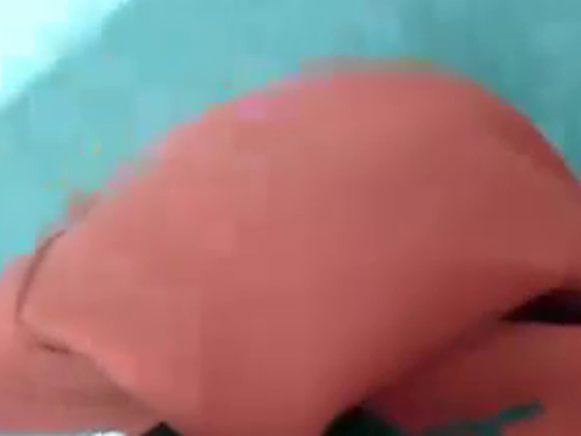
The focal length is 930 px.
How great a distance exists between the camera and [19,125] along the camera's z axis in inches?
17.24

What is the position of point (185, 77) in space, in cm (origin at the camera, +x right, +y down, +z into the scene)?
(-4.7, -6.3, 42.3)

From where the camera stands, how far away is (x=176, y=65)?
42.6 cm

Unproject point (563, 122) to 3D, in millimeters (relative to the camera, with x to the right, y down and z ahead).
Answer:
(106, -37, 361)

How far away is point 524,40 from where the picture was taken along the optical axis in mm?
380

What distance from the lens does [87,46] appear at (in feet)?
1.462

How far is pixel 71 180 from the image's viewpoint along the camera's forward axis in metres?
0.419

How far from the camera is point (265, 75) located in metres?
0.411

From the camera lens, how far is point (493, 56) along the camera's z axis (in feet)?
1.253

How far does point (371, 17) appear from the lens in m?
0.408

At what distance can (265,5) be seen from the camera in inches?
16.83

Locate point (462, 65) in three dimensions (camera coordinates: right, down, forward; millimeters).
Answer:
(71, -63, 385)
